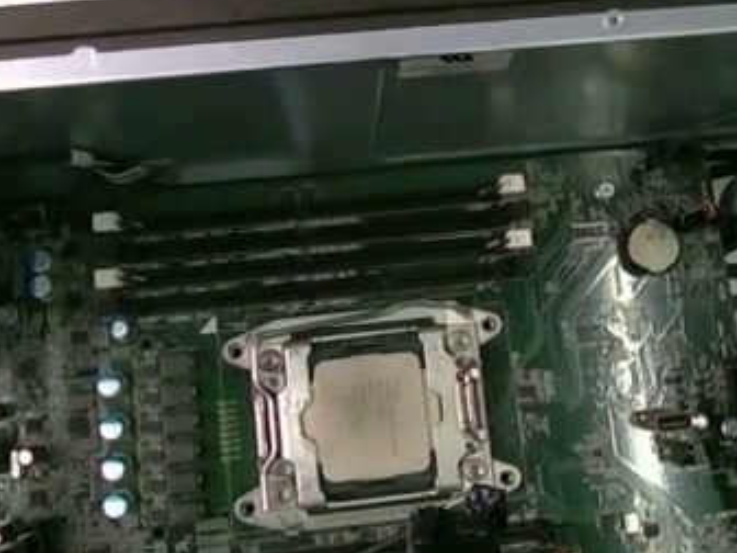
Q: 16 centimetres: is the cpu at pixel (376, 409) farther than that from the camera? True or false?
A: True
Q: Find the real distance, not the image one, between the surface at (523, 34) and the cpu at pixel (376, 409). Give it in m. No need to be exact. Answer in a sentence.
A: A straight line from the surface at (523, 34) to the cpu at pixel (376, 409) would be 0.17 metres long.
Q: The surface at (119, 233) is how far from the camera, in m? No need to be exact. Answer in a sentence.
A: Looking through the camera, the surface at (119, 233) is about 0.32 metres away.
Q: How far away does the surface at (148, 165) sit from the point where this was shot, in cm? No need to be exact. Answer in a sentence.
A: In this image, the depth of the surface at (148, 165) is roughly 31 centimetres.
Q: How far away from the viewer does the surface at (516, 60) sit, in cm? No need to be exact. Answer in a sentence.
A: Looking through the camera, the surface at (516, 60) is about 23 centimetres away.
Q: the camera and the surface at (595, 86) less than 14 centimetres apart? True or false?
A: False
